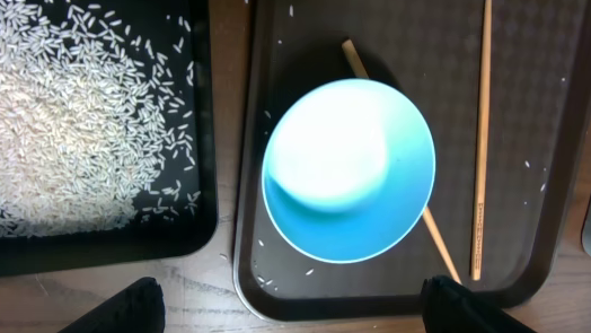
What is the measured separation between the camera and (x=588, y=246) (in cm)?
36.5

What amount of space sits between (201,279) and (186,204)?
60 millimetres

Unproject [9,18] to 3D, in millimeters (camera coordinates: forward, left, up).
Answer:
(207, 166, 86)

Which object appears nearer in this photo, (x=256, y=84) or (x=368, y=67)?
(x=256, y=84)

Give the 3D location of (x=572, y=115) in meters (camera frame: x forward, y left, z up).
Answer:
(0.330, -0.249, 0.046)

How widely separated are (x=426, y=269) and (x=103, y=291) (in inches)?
10.19

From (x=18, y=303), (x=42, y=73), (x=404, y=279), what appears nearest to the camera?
(x=42, y=73)

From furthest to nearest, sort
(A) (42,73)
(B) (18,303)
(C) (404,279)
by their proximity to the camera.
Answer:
(C) (404,279), (B) (18,303), (A) (42,73)

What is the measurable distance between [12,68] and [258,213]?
0.580 feet

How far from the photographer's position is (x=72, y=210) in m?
0.234

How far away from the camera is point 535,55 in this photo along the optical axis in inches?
12.30

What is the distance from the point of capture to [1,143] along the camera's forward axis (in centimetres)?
21.5

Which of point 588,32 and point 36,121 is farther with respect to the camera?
point 588,32

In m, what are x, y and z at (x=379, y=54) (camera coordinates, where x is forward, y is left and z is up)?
(0.274, -0.063, 0.083)

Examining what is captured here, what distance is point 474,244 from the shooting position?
0.329 metres

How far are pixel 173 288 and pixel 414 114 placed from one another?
21.1 cm

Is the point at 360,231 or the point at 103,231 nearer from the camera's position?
the point at 103,231

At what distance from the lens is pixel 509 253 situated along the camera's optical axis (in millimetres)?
344

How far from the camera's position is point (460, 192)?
31.6 cm

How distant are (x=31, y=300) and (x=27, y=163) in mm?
95

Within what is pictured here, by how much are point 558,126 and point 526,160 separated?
4.4cm

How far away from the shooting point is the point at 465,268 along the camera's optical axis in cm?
33.3

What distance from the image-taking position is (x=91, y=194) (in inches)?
9.28
